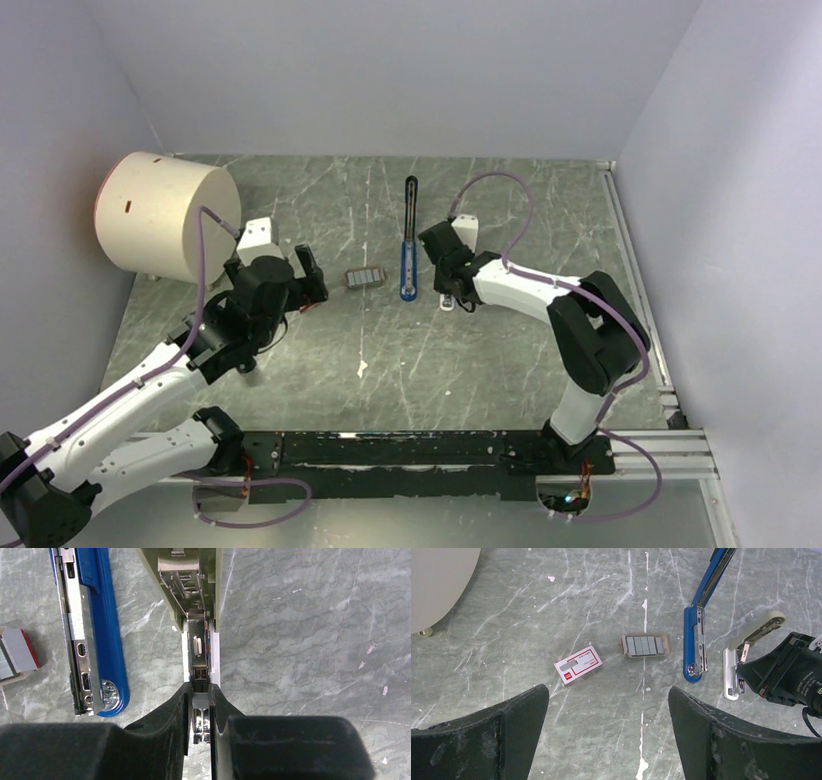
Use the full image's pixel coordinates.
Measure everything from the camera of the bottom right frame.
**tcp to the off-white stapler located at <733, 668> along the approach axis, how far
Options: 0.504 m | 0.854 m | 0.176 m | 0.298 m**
0.176 m

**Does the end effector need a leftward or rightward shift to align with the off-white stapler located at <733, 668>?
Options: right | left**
right

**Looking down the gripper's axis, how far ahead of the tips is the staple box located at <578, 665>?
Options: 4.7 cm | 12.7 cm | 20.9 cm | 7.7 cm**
12.7 cm

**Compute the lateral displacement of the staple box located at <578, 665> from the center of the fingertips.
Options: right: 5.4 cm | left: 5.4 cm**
left: 5.4 cm

